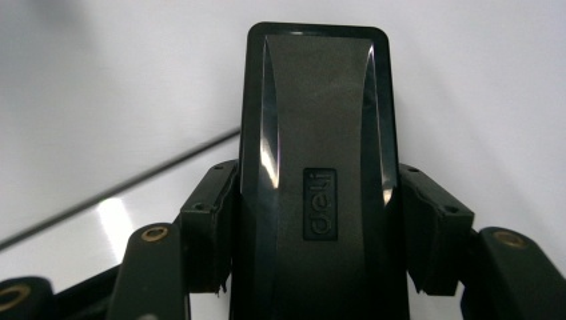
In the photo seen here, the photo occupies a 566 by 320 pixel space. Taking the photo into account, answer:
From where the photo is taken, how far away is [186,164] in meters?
0.12

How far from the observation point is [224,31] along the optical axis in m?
0.14

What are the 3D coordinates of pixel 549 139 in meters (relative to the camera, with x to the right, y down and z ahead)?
(0.123, -0.009, 0.133)

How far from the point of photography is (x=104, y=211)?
0.11 m

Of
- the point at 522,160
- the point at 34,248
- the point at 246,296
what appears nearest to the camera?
the point at 246,296

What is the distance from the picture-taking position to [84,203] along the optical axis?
113 millimetres

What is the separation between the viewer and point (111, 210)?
111 millimetres

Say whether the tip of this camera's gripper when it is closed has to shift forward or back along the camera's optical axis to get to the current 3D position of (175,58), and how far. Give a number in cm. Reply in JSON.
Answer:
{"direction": "forward", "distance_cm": 2.1}

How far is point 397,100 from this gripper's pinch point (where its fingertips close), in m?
0.06

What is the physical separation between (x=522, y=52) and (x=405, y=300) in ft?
0.48

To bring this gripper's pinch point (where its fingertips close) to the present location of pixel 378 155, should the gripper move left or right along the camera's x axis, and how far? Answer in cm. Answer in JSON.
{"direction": "right", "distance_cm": 1.7}

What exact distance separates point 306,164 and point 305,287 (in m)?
0.03

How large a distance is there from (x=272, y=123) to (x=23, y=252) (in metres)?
0.10

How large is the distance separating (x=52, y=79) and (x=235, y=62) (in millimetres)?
81

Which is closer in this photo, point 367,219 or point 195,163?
point 367,219

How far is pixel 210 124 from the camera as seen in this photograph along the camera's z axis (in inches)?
4.95

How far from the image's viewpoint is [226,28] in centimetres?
13.9

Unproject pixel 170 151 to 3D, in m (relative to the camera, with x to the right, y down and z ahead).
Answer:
(-0.047, -0.004, 0.121)

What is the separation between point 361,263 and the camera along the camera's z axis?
0.07m

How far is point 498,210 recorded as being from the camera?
122 mm

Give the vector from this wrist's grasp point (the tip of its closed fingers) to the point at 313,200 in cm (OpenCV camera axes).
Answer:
(-0.1, 0.4, -3.7)

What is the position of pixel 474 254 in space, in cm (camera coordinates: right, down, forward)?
(4.0, 2.0, 6.1)

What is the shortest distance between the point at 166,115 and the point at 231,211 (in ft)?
0.24

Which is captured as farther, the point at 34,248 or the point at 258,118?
the point at 34,248

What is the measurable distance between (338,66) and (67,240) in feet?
0.38

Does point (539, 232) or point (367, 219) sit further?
point (539, 232)

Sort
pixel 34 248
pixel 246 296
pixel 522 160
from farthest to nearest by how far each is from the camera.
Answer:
pixel 522 160 → pixel 34 248 → pixel 246 296
